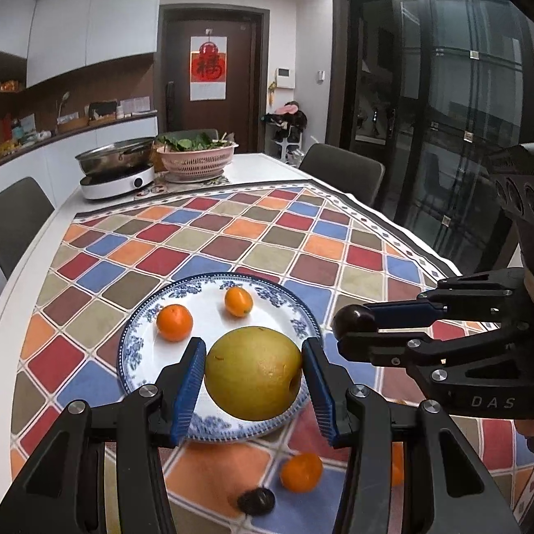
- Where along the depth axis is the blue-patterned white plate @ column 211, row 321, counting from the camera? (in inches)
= 11.4
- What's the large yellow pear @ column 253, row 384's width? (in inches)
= 1.7
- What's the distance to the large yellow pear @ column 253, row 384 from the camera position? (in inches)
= 3.8
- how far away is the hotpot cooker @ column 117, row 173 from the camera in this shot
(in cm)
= 60.6
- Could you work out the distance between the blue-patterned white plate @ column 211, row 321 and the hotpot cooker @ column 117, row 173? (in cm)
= 58.6
